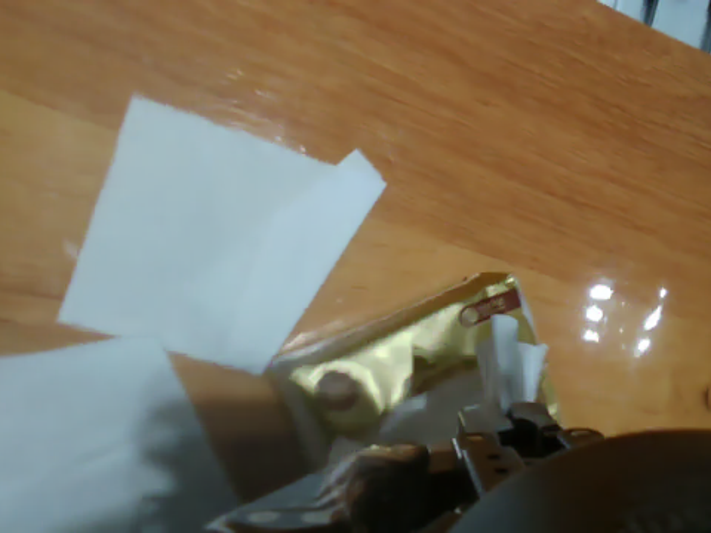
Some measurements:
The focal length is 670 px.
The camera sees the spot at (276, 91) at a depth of 35cm.
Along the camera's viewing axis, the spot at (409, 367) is 34cm out.
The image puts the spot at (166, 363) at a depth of 33cm.
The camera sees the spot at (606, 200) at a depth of 39cm.
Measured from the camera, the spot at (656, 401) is 39cm away.
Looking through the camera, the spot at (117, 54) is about 33cm away.
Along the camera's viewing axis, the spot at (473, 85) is 37cm out.
